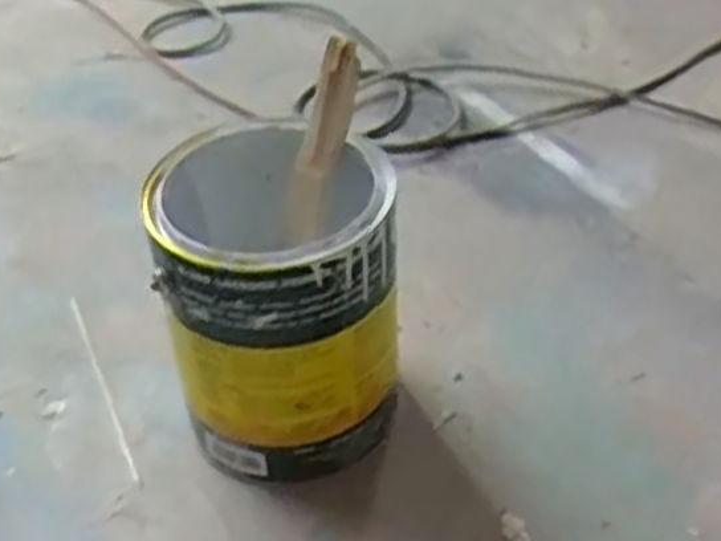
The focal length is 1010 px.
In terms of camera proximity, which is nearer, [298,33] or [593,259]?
[593,259]

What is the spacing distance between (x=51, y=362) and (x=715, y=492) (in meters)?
0.512

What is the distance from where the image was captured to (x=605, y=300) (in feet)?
2.689

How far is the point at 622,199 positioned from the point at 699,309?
0.158 metres

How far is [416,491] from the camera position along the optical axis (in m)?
0.700

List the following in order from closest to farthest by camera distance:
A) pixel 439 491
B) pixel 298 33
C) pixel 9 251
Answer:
pixel 439 491
pixel 9 251
pixel 298 33

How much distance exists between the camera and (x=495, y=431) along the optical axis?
0.742 metres

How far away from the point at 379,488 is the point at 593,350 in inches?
8.35

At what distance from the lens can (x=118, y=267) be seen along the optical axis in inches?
36.67

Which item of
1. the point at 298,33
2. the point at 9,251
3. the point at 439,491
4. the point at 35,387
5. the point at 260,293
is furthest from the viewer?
the point at 298,33

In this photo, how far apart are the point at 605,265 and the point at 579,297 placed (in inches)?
2.28

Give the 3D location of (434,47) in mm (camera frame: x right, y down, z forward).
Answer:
(84, -256, 1150)

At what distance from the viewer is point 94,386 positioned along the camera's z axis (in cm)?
79.4

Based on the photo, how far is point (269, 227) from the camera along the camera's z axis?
0.728m

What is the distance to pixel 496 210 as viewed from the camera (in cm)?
94.7

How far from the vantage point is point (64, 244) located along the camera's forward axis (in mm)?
946

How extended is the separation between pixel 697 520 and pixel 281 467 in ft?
0.939

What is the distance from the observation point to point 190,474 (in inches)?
28.71

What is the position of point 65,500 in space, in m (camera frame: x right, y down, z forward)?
(-0.209, 0.163, 0.721)

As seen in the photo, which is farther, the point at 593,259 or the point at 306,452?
the point at 593,259

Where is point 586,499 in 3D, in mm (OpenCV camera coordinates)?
(160, 162, 707)

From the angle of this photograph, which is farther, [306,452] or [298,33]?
[298,33]

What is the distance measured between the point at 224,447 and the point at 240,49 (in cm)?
62.5
